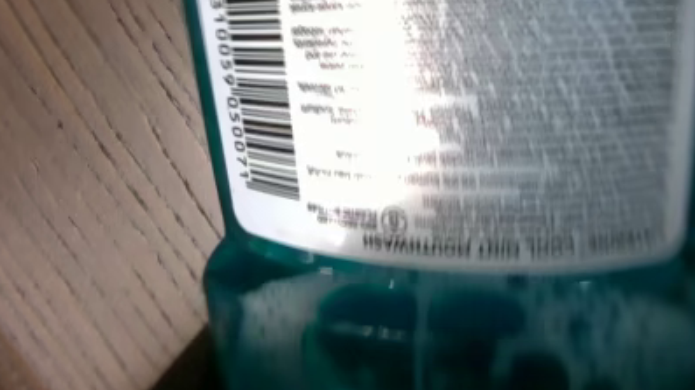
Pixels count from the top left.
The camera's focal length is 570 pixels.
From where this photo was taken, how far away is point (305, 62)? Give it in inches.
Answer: 2.4 in
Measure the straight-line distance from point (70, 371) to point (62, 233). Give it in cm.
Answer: 3.6 cm
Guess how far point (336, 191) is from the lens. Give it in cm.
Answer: 6.4 cm
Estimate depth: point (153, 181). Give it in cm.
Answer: 12.0 cm
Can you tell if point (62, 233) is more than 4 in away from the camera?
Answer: Yep
